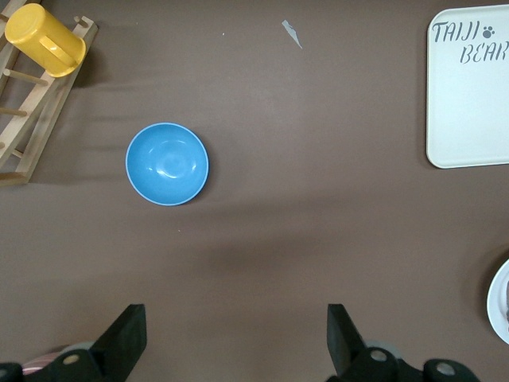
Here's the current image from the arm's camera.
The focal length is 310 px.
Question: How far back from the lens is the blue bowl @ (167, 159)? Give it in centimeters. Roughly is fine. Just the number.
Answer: 54

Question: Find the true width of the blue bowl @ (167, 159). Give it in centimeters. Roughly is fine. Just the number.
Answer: 13

